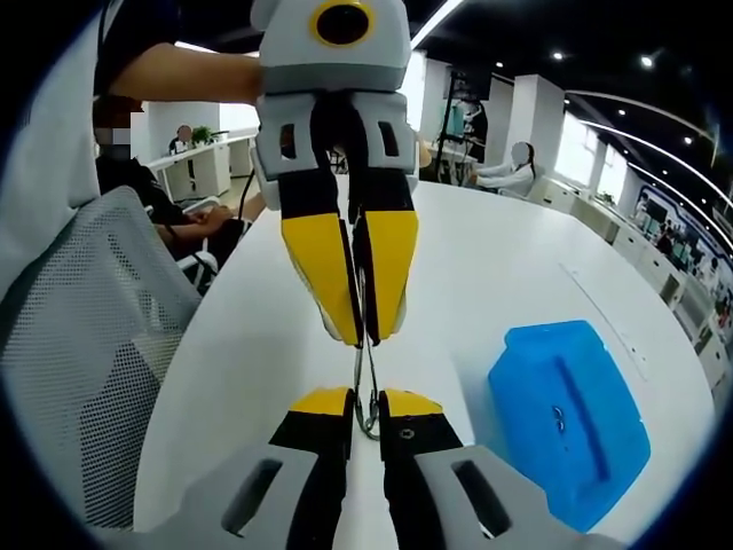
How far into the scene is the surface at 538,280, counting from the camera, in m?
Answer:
0.313 meters
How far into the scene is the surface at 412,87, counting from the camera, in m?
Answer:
3.095 meters
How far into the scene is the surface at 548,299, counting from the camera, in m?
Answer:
0.275 meters
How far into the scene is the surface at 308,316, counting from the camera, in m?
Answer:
0.222 meters
